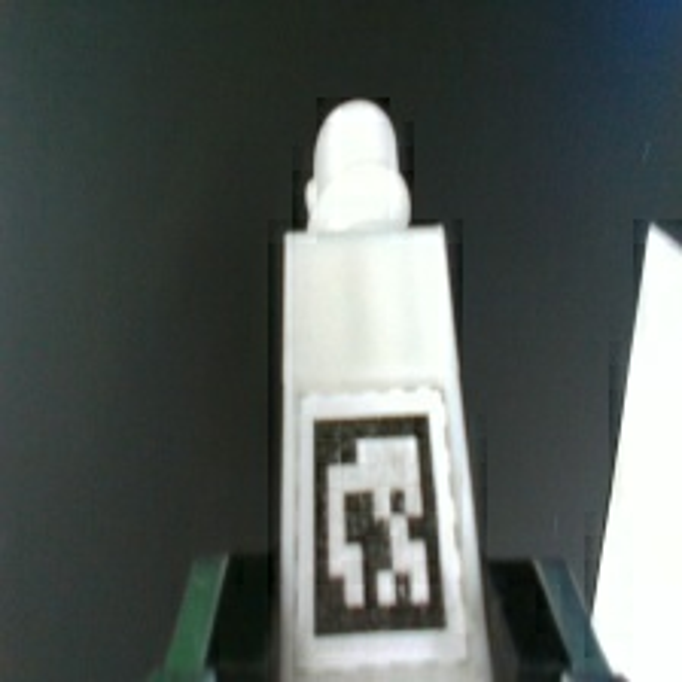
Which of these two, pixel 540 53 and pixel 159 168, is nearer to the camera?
pixel 159 168

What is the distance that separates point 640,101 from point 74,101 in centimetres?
23.9

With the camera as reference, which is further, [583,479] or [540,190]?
[540,190]

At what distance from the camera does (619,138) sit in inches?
8.20

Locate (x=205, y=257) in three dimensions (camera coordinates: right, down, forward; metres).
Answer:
(-0.053, -0.017, 0.182)

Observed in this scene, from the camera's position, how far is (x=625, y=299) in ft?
0.63

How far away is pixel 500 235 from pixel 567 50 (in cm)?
6.5

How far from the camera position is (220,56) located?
200 mm

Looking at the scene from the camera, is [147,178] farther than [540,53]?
No

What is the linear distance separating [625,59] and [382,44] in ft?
0.36

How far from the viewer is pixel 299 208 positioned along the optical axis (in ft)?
0.62

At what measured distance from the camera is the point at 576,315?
0.19 m

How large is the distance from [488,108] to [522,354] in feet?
0.21

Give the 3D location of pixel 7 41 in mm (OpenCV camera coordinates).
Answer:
(-136, -67, 193)

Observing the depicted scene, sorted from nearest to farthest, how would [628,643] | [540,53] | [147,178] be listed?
[628,643], [147,178], [540,53]

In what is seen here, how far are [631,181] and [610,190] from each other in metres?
0.01

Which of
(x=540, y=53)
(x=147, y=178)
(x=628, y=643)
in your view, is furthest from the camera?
(x=540, y=53)

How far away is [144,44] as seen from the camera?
19.8cm

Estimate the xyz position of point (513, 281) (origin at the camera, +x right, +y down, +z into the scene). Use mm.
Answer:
(66, -12, 189)

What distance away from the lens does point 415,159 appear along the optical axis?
197mm

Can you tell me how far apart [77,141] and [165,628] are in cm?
11.1

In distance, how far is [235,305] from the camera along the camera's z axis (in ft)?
0.59

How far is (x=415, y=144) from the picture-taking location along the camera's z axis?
199 millimetres
